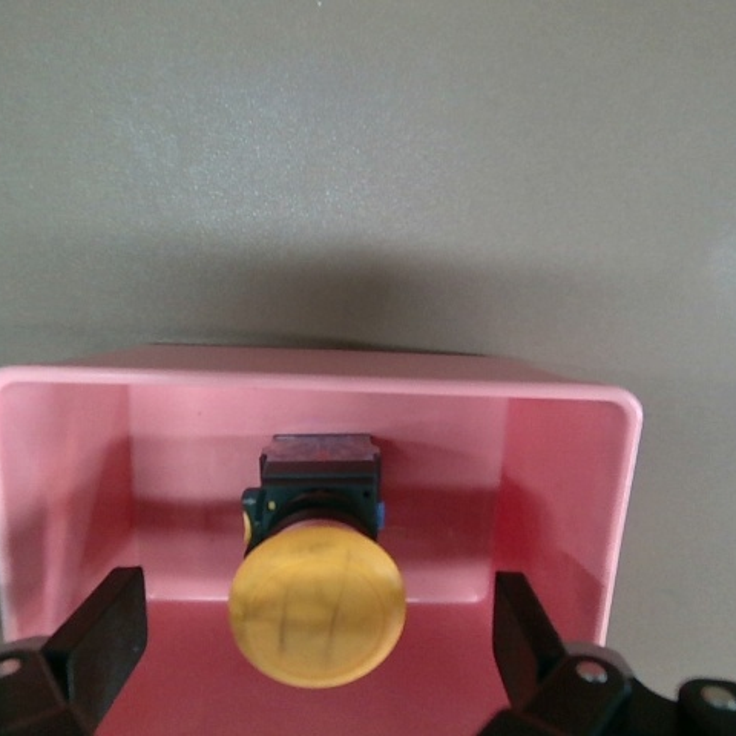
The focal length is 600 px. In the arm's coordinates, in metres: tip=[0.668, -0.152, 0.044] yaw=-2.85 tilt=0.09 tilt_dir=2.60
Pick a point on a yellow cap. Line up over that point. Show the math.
Yellow cap: pixel (316, 618)
Going straight down, the gripper lands at: (325, 586)
Offset right in the image ≈ -0.002 m
Offset up in the image ≈ 0.014 m, after correcting for the viewing angle (in raw pixels, the point is below the landing spot)
Image right, in the arm's axes = (cos(yaw), sin(yaw)) = (cos(-2.85), sin(-2.85)) = (-0.958, -0.287)
Image up, in the arm's axes = (-sin(yaw), cos(yaw)) = (0.287, -0.958)
Move = offset right × image right + offset up × image up = -0.002 × (-0.958, -0.287) + 0.014 × (0.287, -0.958) = (0.006, -0.013) m
New position = tip + move = (0.668, -0.152) + (0.006, -0.013) = (0.674, -0.165) m
Length of the move = √(0.006² + (-0.013)²) = 0.014 m
Already lined up (within 0.02 m)? 0.014 < 0.02, so yes
